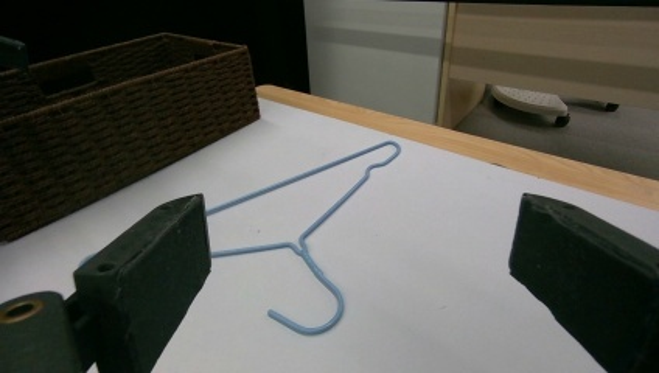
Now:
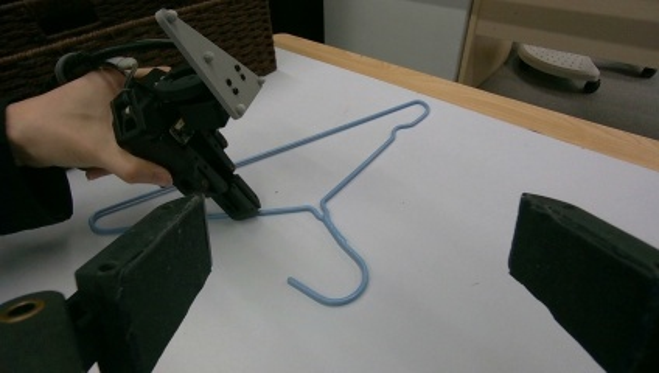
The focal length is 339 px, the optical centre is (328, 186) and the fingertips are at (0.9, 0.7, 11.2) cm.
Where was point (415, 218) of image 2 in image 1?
[388, 249]
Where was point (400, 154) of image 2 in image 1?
[373, 191]
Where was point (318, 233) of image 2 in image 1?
[297, 267]
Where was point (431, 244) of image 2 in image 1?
[402, 273]
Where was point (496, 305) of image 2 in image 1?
[463, 326]
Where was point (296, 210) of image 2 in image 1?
[276, 247]
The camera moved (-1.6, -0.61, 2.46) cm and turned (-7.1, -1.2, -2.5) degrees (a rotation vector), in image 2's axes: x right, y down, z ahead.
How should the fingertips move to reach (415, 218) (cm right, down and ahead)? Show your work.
Match in image 1: (388, 249)
Lens distortion: small
With the camera's turn undone = (388, 249) rotated by (7.1, 1.2, 2.5) degrees = (392, 209)
Parallax in x = 392 − 415 = -23 px
Pixels from centre = 392 − 328 = 64 px
Depth = (focal length × move right − pixels from centre × move ahead) / parallax = (339 × (-1.6) − 64 × 2.46) / (-23) = (-542.4 − 157.44) / (-23) = -699.84 / (-23) = 30.4 cm
Right of the camera = (x − centre x) × depth / focal length = (415 − 328) × 30.4 / 339 = 7.8 cm
Down from the camera = (y − centre y) × depth / focal length = (218 − 186) × 30.4 / 339 = 2.9 cm
Offset = (right, down, depth) − fingertips = (7.8, 2.9, 30.4) − (0.9, 0.7, 11.2) = (6.9, 2.2, 19.2) cm
Between the fingers? no
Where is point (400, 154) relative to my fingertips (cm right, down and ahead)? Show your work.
Match in image 1: (373, 191)
Lens distortion: small
With the camera's turn undone = (373, 191) rotated by (7.1, 1.2, 2.5) degrees = (381, 151)
Parallax in x = 381 − 400 = -19 px
Pixels from centre = 381 − 328 = 53 px
Depth = (focal length × move right − pixels from centre × move ahead) / parallax = (339 × (-1.6) − 53 × 2.46) / (-19) = (-542.4 − 130.38) / (-19) = -672.78 / (-19) = 35.4 cm
Right of the camera = (x − centre x) × depth / focal length = (400 − 328) × 35.4 / 339 = 7.5 cm
Down from the camera = (y − centre y) × depth / focal length = (154 − 186) × 35.4 / 339 = -3.3 cm
Offset = (right, down, depth) − fingertips = (7.5, -3.3, 35.4) − (0.9, 0.7, 11.2) = (6.6, -4.0, 24.2) cm
Between the fingers? no
